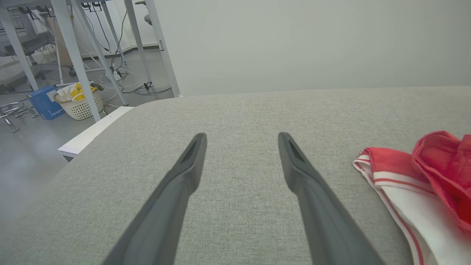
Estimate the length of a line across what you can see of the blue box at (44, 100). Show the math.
Physical span ~ 22.8 cm
Edge pixels: (39, 89), (53, 119)
Apparent span = sqrt((53 - 39)**2 + (119 - 89)**2) = 33 px
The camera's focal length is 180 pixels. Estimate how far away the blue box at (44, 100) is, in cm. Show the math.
Depth = focal length * physical span / apparent span = 180 * 22.8 / 33 = 124.4 cm
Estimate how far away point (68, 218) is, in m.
0.21
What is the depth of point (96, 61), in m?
2.43
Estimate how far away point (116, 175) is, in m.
0.26
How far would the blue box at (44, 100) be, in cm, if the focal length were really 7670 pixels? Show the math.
Depth = focal length * physical span / apparent span = 7670 * 22.8 / 33 = 5299.3 cm
